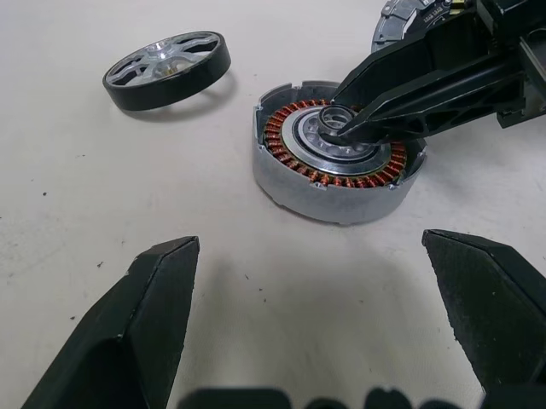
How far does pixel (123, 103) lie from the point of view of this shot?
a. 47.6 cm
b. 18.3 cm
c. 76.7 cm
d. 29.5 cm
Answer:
b. 18.3 cm
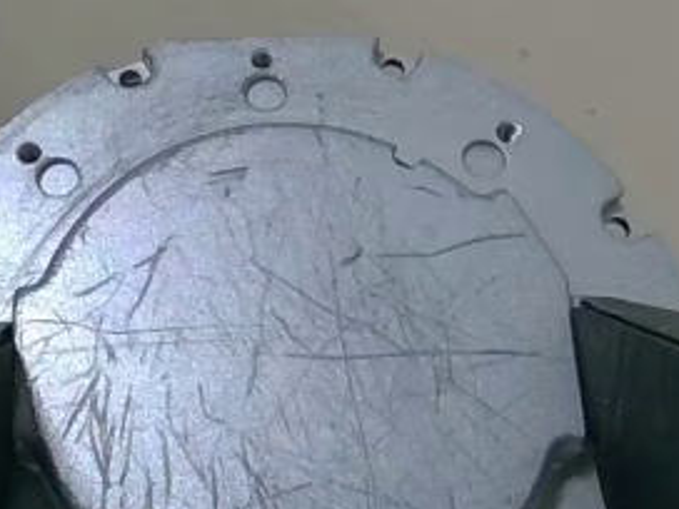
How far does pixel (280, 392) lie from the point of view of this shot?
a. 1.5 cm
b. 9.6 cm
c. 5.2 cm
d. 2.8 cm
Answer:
b. 9.6 cm
